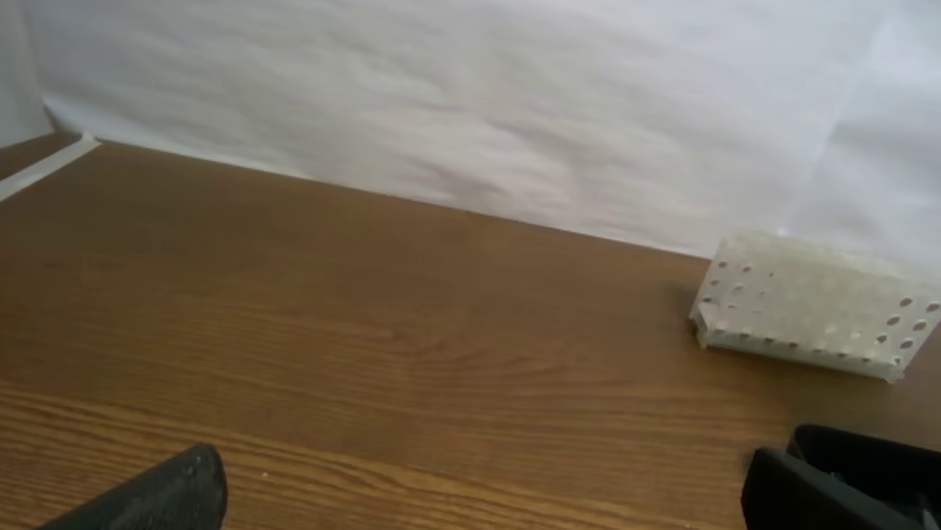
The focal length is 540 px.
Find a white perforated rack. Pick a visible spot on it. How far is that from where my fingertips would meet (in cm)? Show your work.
Where the fingertips would meet: at (481, 480), depth ≈ 9.6 cm
White perforated rack: at (815, 305), depth ≈ 45.1 cm
Ahead = object depth - fingertip depth = 45.1 - 9.6 = 35.5 cm
Right of the fingertips ≈ 28.5 cm
Down from the fingertips ≈ -1.7 cm
Distance = √(ahead² + right² + down²) = √(35.5² + 28.5² + (-1.7)²) = 45.6 cm
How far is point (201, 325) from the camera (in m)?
0.392
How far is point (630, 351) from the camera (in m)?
0.450
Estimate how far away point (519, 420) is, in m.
0.359
